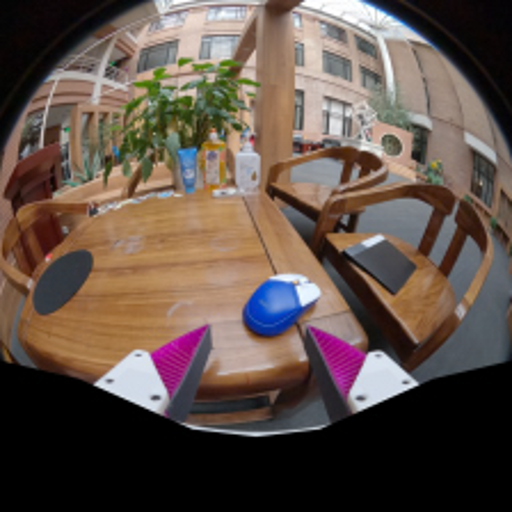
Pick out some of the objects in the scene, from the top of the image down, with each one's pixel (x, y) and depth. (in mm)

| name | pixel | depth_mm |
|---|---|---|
| yellow liquid bottle | [213, 152] | 582 |
| blue tube | [188, 156] | 590 |
| white bottle | [248, 163] | 628 |
| wooden chair | [312, 200] | 1046 |
| black notebook | [378, 257] | 619 |
| blue and white mouse | [280, 302] | 223 |

